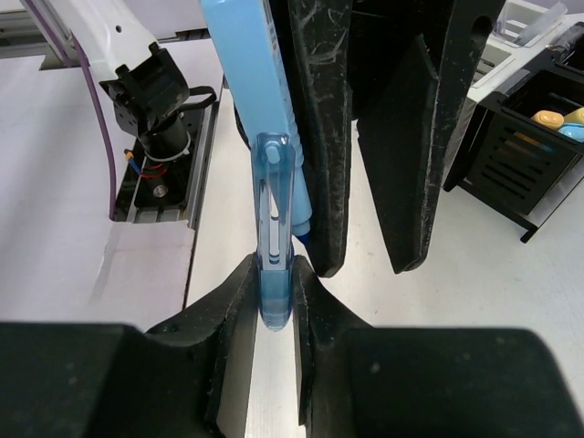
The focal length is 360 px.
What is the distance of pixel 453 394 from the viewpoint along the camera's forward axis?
0.100 feet

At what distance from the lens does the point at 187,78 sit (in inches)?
24.16

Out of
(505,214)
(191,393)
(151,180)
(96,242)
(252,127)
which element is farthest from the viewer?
(151,180)

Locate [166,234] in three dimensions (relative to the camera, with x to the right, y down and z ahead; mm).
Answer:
(-154, 13, 437)

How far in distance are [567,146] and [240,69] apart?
32.1 cm

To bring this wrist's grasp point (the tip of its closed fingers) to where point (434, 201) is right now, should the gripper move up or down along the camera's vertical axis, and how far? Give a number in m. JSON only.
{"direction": "up", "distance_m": 0.024}

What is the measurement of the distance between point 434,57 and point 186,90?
0.376 m

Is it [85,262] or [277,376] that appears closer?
[277,376]

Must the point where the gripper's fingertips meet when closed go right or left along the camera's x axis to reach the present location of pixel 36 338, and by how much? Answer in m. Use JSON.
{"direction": "left", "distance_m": 0.018}

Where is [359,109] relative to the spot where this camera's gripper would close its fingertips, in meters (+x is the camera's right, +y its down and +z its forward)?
(0.034, -0.065, 0.001)

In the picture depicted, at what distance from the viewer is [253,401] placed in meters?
0.327

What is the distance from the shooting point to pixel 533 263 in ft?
1.229

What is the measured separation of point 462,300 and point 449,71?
0.307 meters

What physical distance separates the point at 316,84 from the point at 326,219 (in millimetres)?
39

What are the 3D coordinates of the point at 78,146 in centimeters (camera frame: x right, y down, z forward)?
(-33.2, -12.1, 55.2)

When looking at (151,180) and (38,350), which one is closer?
(38,350)

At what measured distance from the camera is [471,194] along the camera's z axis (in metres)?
0.430

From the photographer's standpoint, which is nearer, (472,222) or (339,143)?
(339,143)

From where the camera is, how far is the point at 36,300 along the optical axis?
1.340 feet

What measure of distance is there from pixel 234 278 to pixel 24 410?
0.279ft

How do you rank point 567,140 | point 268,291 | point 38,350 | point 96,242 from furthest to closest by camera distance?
point 96,242 → point 567,140 → point 268,291 → point 38,350

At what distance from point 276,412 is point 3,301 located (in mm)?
347

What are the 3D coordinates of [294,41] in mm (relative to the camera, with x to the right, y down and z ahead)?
(1, -48, 94)

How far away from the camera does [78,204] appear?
484mm

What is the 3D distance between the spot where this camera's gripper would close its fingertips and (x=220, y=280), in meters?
0.263

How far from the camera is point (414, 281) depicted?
14.82 inches

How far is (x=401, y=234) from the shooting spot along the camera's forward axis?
125mm
